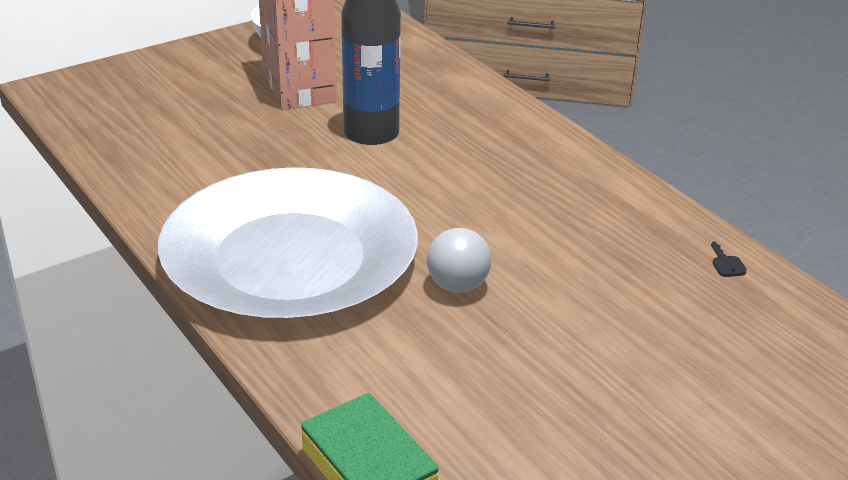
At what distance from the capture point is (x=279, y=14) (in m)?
1.226

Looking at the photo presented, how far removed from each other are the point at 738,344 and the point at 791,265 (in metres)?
0.136

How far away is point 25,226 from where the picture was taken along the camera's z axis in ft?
5.065

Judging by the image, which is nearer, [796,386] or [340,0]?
[796,386]

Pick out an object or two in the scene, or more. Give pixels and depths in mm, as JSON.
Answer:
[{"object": "ball", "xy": [459, 260], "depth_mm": 996}, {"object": "key", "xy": [727, 263], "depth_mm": 1073}]

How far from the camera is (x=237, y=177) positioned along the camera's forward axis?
113.3 centimetres

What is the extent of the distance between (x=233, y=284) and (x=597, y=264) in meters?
0.330

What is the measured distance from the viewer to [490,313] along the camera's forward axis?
39.79 inches

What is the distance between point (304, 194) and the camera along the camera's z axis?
1134mm

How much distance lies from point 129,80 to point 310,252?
406 mm

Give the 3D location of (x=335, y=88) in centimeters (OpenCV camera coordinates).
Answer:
(-9.8, -16.8, 129.8)

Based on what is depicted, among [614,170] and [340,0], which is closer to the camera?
[614,170]

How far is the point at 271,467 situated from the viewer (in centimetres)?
207.5

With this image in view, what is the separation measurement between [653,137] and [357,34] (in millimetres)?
2085

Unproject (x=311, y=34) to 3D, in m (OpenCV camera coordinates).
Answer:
(-0.120, -0.220, 1.251)

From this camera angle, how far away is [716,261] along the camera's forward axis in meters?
1.075

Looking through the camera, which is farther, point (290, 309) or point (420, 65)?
point (420, 65)

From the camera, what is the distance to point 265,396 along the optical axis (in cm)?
92.0
